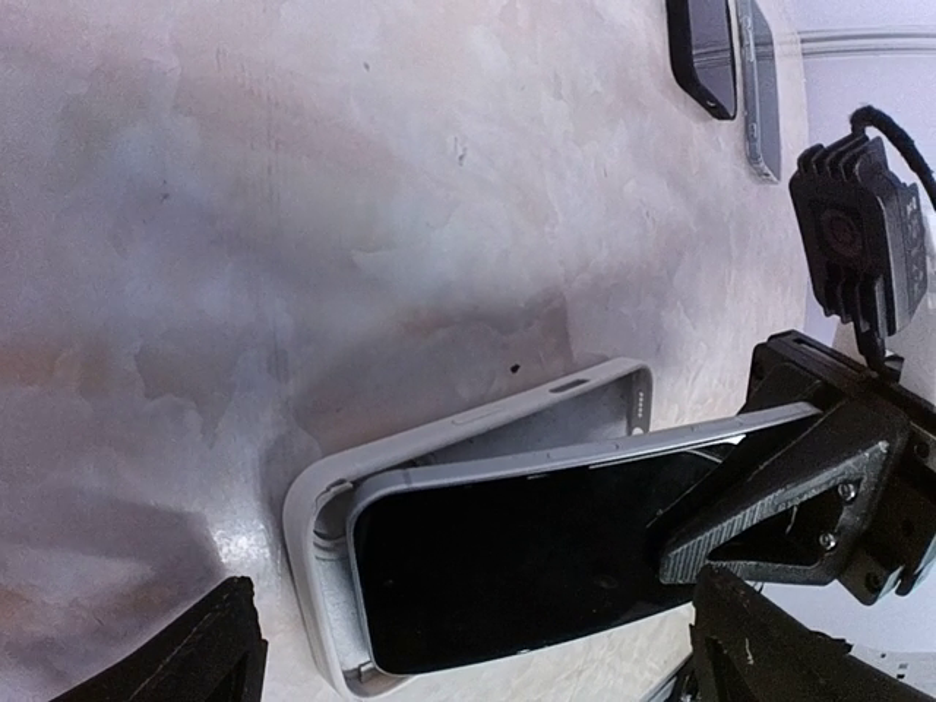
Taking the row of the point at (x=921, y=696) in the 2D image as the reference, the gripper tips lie above it.
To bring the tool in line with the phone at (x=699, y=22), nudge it right.
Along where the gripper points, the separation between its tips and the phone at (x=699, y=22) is 21.2 centimeters.
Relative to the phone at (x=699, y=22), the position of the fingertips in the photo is lower.
